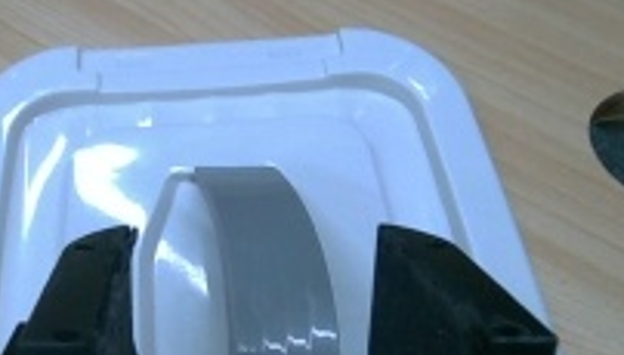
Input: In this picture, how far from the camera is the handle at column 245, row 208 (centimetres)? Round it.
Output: 17 cm
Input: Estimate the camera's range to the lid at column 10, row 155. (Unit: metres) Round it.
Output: 0.20 m
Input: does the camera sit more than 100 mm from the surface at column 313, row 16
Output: Yes
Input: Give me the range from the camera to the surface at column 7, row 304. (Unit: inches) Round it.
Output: 7 in
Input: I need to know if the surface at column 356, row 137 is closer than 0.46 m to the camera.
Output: Yes
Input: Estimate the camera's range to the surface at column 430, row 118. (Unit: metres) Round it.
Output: 0.23 m
